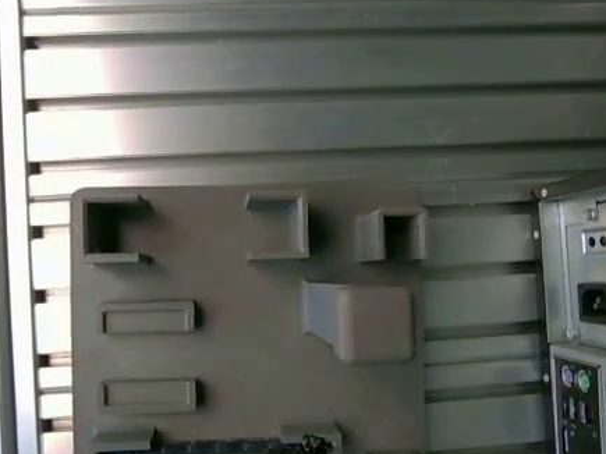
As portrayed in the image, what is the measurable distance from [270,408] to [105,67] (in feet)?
0.78

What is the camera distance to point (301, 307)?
34.2cm

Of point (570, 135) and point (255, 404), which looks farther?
point (570, 135)

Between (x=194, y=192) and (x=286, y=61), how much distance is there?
10.4 cm

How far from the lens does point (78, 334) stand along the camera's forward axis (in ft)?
1.05

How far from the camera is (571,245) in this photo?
0.36 metres

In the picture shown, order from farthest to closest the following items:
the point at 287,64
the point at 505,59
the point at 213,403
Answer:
the point at 505,59 → the point at 287,64 → the point at 213,403

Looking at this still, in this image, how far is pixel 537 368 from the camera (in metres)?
0.37

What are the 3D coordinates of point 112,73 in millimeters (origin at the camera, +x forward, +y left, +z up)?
(344, 121, 97)

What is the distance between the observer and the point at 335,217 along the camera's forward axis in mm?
351

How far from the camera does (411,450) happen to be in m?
0.35

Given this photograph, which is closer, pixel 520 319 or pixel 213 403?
pixel 213 403

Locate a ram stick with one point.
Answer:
(209, 446)

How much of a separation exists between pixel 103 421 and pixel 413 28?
1.045 ft

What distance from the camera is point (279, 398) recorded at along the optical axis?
336 millimetres

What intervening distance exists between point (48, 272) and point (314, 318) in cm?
16.6

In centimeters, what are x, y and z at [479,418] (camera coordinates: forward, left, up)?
(36.1, -11.4, -12.5)

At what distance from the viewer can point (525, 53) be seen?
1.270 ft
